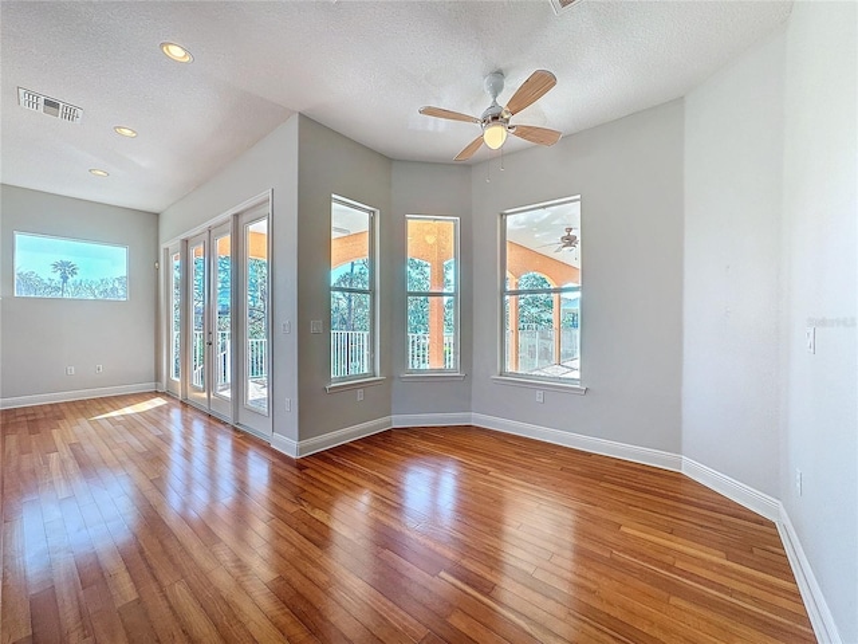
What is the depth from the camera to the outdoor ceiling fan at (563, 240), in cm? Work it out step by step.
Edge pixels: (544, 247), (571, 226)
Real span across the view ≈ 32.9 cm
Span in pixels = √((571 - 544)² + (247 - 226)²) = 34 px
Focal length ≈ 360 px
Distance = focal length × real span / span in pixels = 360 × 32.9 / 34 = 348.4 cm
